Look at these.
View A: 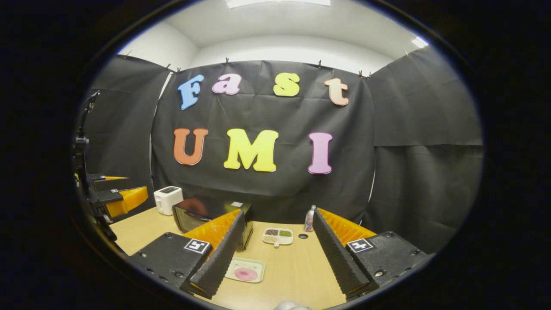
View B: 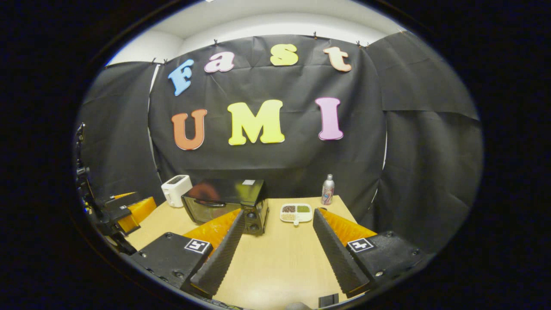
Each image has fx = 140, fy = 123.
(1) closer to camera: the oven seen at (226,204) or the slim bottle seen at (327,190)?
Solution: The oven is nearer the lens.
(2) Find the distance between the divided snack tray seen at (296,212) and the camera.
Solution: It's about 65.0 cm away.
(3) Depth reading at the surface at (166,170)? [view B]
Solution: Depth: 94.9 cm.
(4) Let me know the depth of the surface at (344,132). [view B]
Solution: Close to 81.7 cm.
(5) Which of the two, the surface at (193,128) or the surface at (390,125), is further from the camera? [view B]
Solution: That's the surface at (193,128).
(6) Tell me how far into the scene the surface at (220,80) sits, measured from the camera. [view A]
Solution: 91.8 cm.
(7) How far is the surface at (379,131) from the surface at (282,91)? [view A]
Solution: approx 82.8 cm
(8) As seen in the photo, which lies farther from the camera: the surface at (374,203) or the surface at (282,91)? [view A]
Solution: The surface at (282,91).
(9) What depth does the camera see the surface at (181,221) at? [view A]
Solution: 49.2 cm or so.
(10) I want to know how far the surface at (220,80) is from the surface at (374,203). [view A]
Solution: Approximately 163.8 cm.
